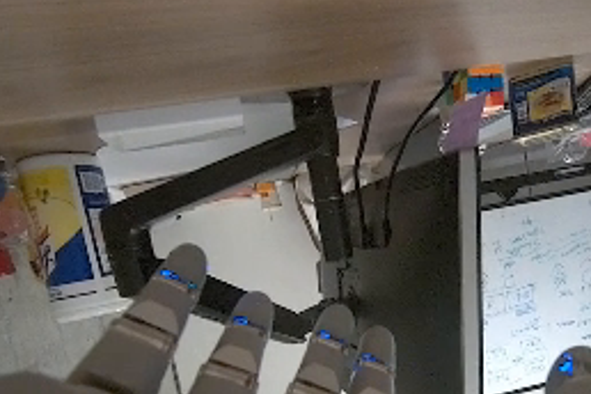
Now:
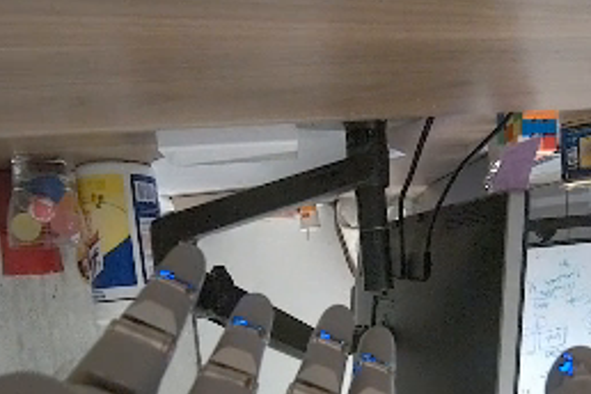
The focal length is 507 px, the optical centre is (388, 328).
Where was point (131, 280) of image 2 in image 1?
[87, 275]
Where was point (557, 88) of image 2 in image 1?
[499, 41]
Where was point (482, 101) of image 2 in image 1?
[426, 61]
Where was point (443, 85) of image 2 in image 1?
[384, 46]
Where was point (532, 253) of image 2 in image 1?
[494, 213]
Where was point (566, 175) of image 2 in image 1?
[518, 130]
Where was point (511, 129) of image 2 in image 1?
[458, 88]
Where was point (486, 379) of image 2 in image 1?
[452, 337]
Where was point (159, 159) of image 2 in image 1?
[102, 146]
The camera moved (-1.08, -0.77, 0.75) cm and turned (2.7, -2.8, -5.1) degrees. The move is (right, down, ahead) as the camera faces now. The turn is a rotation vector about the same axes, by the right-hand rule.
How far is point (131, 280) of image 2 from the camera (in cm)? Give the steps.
Match in image 1: (87, 275)
Lens distortion: small
Corrected for the turn = (87, 275) rotated by (-2.7, 2.8, 5.1) degrees = (126, 276)
Parallax in x = 126 − 131 = -5 px, too small to triangulate
Depth ≈ 71.5 cm
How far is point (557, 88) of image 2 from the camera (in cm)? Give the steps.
Match in image 1: (499, 41)
Lens distortion: small, but non-square pixels can throw off triangulation
Depth ≈ 47.5 cm
